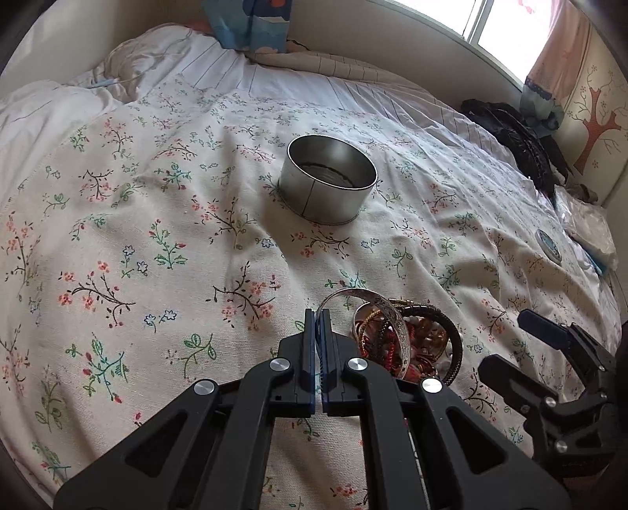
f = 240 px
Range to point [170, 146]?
0.24 metres
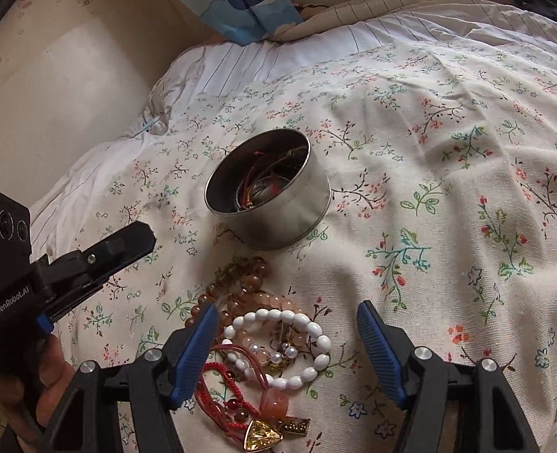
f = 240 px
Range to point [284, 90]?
0.37 metres
